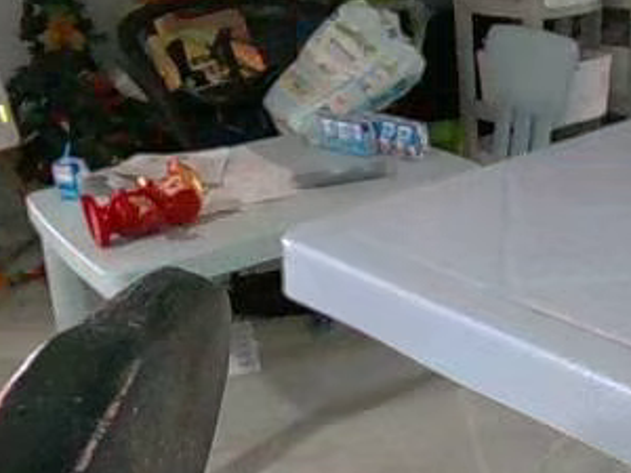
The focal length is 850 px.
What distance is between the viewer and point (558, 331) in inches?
16.47

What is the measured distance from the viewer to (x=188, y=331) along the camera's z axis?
8.9 cm

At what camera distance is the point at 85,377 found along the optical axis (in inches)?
2.88

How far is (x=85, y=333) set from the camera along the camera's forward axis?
0.279ft

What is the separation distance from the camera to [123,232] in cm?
134.5

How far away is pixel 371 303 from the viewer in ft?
1.640

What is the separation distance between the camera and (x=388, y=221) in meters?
0.582

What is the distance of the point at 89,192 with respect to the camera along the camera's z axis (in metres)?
1.545
